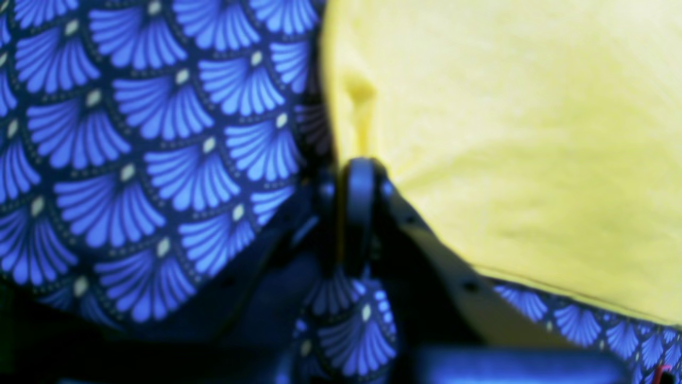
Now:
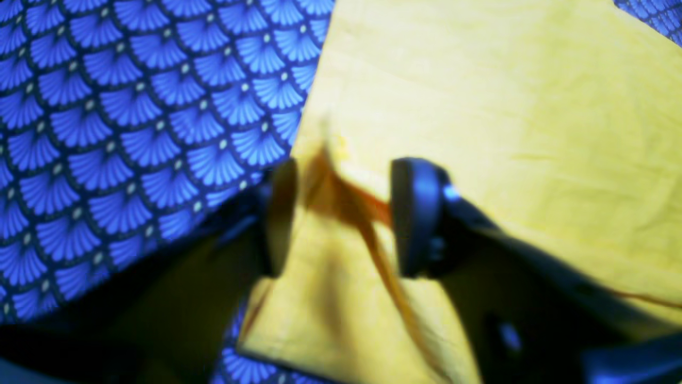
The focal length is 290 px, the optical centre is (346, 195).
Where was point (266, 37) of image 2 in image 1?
out of view
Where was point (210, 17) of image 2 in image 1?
out of view
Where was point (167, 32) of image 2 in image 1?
out of view
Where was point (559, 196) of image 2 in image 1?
out of view
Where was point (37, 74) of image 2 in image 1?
out of view
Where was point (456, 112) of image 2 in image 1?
out of view
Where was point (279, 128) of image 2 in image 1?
out of view
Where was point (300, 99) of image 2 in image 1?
out of view
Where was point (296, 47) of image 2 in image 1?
out of view
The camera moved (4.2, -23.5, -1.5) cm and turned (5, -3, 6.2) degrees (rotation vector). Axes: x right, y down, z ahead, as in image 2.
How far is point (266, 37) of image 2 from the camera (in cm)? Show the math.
Match in image 1: out of view, so can't triangulate
Depth by eye: about 19.1 cm
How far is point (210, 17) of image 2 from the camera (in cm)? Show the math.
Match in image 1: out of view, so can't triangulate
Depth by eye: about 18.5 cm
